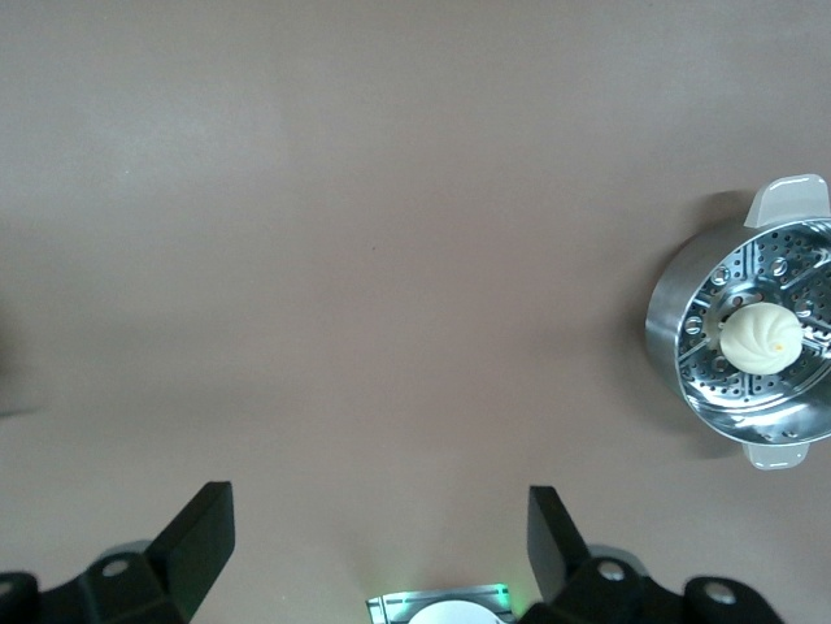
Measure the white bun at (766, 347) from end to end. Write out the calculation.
Physical size ≈ 7.8 cm
Edge pixels: (740, 307), (782, 370)
Apparent size = √((782 − 740)² + (370 − 307)²) = 76 px
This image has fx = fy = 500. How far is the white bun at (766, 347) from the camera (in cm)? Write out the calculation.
Distance from the camera = focal length × physical size / apparent size = 500 × 7.8 / 76 = 51.3 cm
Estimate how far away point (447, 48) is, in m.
0.496
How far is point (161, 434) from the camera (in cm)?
63.0
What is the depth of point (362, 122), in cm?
51.7
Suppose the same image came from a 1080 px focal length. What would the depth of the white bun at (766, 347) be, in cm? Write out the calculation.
Distance from the camera = focal length × physical size / apparent size = 1080 × 7.8 / 76 = 110.8 cm
